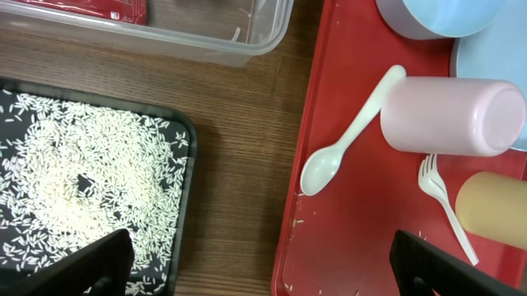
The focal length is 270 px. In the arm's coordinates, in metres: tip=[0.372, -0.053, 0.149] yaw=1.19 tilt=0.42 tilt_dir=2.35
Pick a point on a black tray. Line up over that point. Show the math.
Black tray: at (13, 85)
Going straight down, the gripper lands at: (232, 172)
Error right in the image ≈ -0.174 m
Error up in the image ≈ 0.072 m
Image right, in the arm's axes = (cos(yaw), sin(yaw)) = (cos(1.19), sin(1.19)) = (0.372, 0.928)
Image up, in the arm's axes = (-sin(yaw), cos(yaw)) = (-0.928, 0.372)
Move = error right × image right + error up × image up = -0.174 × (0.372, 0.928) + 0.072 × (-0.928, 0.372) = (-0.132, -0.135) m
Target = tip + move = (0.372, -0.053) + (-0.132, -0.135) = (0.240, -0.188) m
Distance to move = √((-0.132)² + (-0.135)²) = 0.189 m
Lined up before moving (within 0.02 m)? 0.189 ≥ 0.02, so no
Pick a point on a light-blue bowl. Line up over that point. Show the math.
Light-blue bowl: at (489, 53)
Going straight down, the gripper lands at: (232, 172)
Error right in the image ≈ 0.275 m
Error up in the image ≈ 0.127 m
Image right, in the arm's axes = (cos(yaw), sin(yaw)) = (cos(1.19), sin(1.19)) = (0.372, 0.928)
Image up, in the arm's axes = (-sin(yaw), cos(yaw)) = (-0.928, 0.372)
Move = error right × image right + error up × image up = 0.275 × (0.372, 0.928) + 0.127 × (-0.928, 0.372) = (-0.016, 0.302) m
Target = tip + move = (0.372, -0.053) + (-0.016, 0.302) = (0.356, 0.249) m
Distance to move = √((-0.016)² + 0.302²) = 0.302 m
Lined up before moving (within 0.02 m)? 0.302 ≥ 0.02, so no
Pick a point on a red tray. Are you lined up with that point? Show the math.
Red tray: at (332, 262)
Going straight down, the gripper lands at: (232, 172)
Error right in the image ≈ 0.105 m
Error up in the image ≈ -0.098 m
Image right, in the arm's axes = (cos(yaw), sin(yaw)) = (cos(1.19), sin(1.19)) = (0.372, 0.928)
Image up, in the arm's axes = (-sin(yaw), cos(yaw)) = (-0.928, 0.372)
Move = error right × image right + error up × image up = 0.105 × (0.372, 0.928) + (-0.098) × (-0.928, 0.372) = (0.130, 0.061) m
Target = tip + move = (0.372, -0.053) + (0.130, 0.061) = (0.502, 0.008) m
Distance to move = √(0.130² + 0.061²) = 0.144 m
Lined up (within 0.02 m)? 0.144 ≥ 0.02, so no
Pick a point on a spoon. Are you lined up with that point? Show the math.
Spoon: at (323, 164)
Going straight down, the gripper lands at: (232, 172)
Error right in the image ≈ 0.088 m
Error up in the image ≈ 0.008 m
Image right, in the arm's axes = (cos(yaw), sin(yaw)) = (cos(1.19), sin(1.19)) = (0.372, 0.928)
Image up, in the arm's axes = (-sin(yaw), cos(yaw)) = (-0.928, 0.372)
Move = error right × image right + error up × image up = 0.088 × (0.372, 0.928) + 0.008 × (-0.928, 0.372) = (0.025, 0.085) m
Target = tip + move = (0.372, -0.053) + (0.025, 0.085) = (0.397, 0.032) m
Distance to move = √(0.025² + 0.085²) = 0.089 m
Lined up (within 0.02 m)? 0.089 ≥ 0.02, so no
